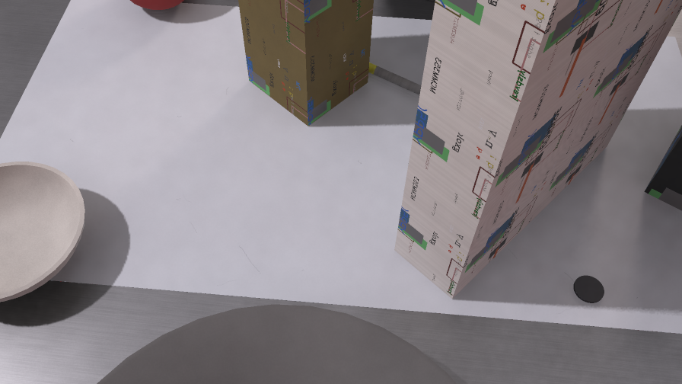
The camera is separated from the coin seen at (588,289) by 42.9cm.
From where the picture was taken, the surface at (164,191) is about 47.1cm away.
The surface at (500,228) is at a depth of 40.1cm.
The camera is separated from the surface at (267,29) by 46.6cm.
From the viewpoint of this photo, the surface at (667,166) is 45.0cm away.
The surface at (369,325) is at a depth of 38.6cm.
The surface at (645,292) lies at roughly 43.0cm from the camera.
